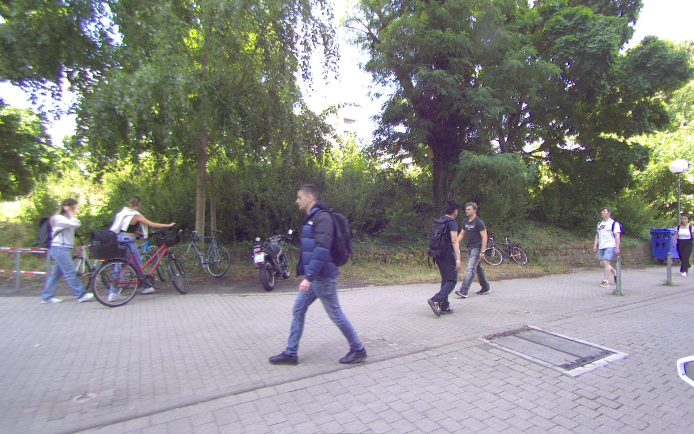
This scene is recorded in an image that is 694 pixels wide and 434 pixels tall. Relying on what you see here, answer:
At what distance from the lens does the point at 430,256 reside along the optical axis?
18.2 feet

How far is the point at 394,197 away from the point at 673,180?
63.9 ft

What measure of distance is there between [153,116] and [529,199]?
12.8 metres

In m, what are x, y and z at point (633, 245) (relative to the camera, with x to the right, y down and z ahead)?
(10.95, 0.96, 13.74)

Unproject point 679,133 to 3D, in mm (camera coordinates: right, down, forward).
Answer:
(18184, -4522, 19599)

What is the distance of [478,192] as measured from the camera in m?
13.4

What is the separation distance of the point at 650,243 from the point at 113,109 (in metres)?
17.7

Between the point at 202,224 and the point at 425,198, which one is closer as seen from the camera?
the point at 202,224

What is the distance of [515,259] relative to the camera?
11.6 metres

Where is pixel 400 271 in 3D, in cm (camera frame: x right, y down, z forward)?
(129, 127, 909)

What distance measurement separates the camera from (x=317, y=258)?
11.2 ft

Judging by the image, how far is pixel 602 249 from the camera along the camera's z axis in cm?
888

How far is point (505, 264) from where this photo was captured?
10768 millimetres

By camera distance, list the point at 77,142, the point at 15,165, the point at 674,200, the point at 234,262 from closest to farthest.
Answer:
the point at 77,142 < the point at 234,262 < the point at 15,165 < the point at 674,200

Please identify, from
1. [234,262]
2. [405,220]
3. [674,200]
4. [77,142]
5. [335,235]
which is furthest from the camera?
[674,200]

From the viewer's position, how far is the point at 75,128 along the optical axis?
6.14 m

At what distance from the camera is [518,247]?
456 inches

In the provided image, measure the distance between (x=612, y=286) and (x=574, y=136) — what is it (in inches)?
331

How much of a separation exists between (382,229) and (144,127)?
7.14 m

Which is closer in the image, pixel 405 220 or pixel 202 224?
pixel 202 224

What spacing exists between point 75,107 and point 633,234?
1829 centimetres

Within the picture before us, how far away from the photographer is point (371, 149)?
1178 centimetres

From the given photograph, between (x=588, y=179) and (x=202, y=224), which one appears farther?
(x=588, y=179)
